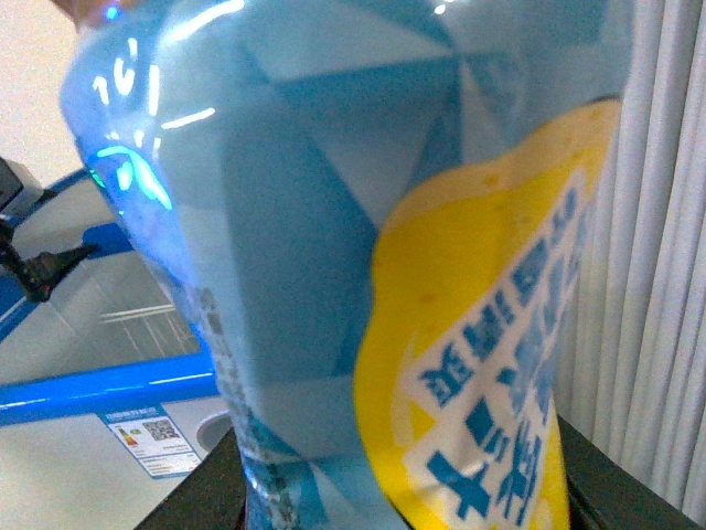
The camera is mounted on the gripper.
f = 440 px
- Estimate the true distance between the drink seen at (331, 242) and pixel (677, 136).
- The actual distance between the drink seen at (331, 242) and pixel (677, 136) is close to 44 centimetres.
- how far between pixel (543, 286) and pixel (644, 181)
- distance from pixel (543, 286) to pixel (644, 181) is roughly 44 centimetres
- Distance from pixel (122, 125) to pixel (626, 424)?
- Pixel (122, 125) lies at a distance from pixel (626, 424) of about 69 centimetres.
